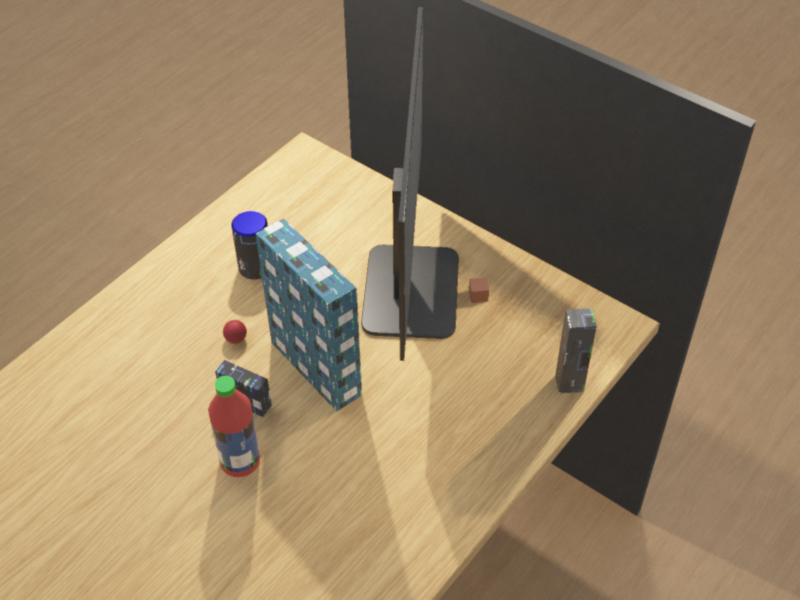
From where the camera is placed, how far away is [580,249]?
91.80 inches

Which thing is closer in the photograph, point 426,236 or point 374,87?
point 426,236

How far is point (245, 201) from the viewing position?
227.0cm

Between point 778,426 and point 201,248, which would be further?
point 778,426

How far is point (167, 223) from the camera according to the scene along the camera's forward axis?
3482 millimetres

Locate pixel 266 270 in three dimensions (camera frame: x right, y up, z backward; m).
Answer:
(-0.217, 0.048, -1.868)

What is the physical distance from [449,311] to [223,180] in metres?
1.714

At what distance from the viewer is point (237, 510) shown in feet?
5.945

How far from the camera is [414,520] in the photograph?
1.799m

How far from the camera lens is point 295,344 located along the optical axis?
1934 millimetres

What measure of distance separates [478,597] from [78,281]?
1494 mm

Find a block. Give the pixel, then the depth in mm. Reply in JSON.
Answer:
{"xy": [478, 290], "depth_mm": 2071}

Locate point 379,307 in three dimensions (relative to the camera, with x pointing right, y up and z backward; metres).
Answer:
(-0.037, -0.014, -2.074)

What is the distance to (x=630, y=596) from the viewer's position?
8.770ft

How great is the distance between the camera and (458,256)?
2.157m

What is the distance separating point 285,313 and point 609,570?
1234 mm

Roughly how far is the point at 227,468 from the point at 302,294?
0.309m

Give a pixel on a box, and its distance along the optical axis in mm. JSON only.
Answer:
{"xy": [311, 313], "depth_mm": 1800}

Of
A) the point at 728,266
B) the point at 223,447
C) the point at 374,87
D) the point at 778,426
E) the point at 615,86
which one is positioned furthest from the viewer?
the point at 728,266
